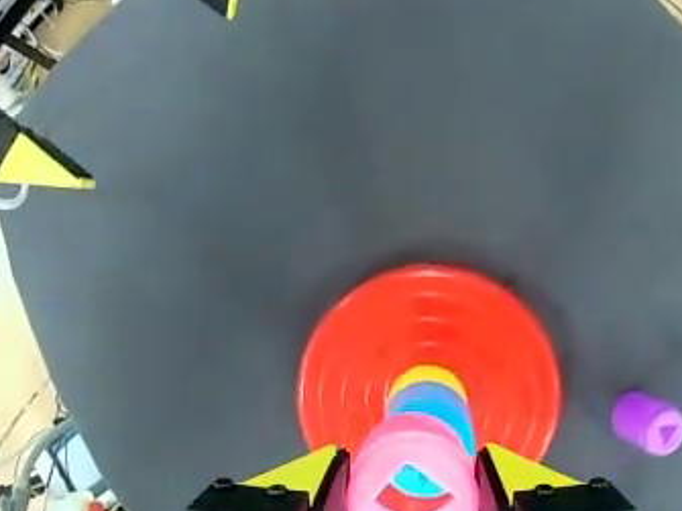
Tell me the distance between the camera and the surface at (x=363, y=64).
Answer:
12.2 in
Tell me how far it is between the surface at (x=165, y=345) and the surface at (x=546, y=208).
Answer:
11.8 in
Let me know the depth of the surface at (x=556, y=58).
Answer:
11.0 in
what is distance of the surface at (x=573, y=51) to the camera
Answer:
10.9 in
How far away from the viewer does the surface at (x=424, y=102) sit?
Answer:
11.6 in
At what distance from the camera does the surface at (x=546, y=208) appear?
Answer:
10.5 in
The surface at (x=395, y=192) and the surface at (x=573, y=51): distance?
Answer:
7.3 in
